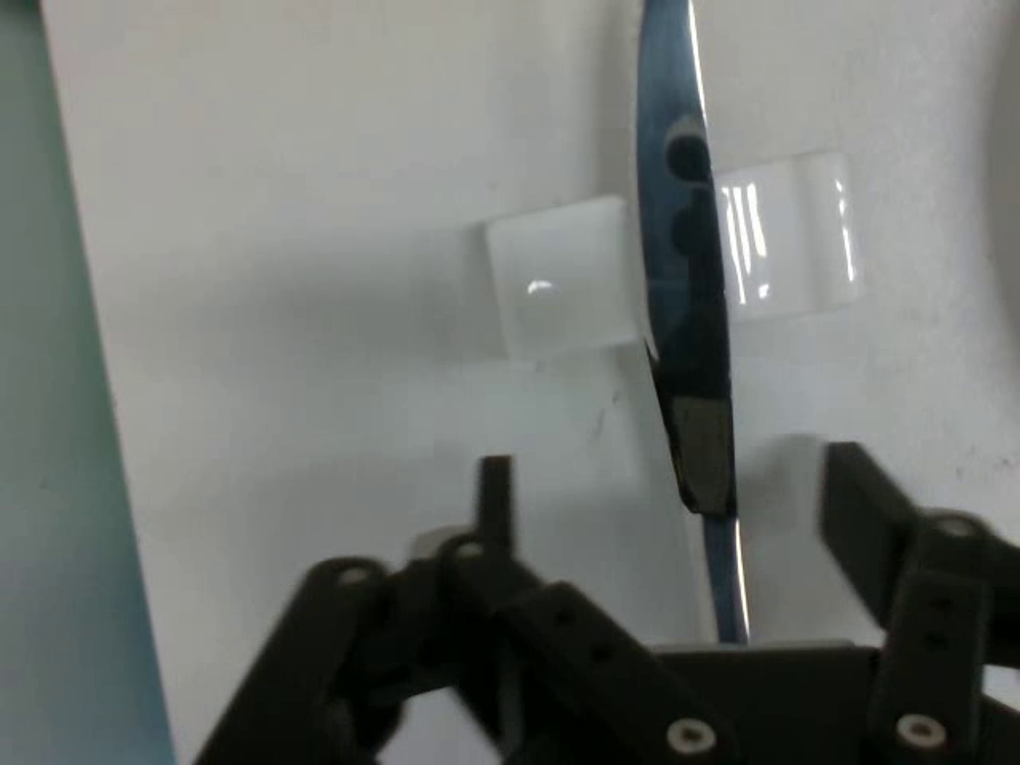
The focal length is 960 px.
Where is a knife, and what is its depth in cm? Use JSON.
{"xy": [682, 271], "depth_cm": 19.6}
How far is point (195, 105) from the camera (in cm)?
23.0
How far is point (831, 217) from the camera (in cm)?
19.0
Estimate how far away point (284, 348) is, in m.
0.234
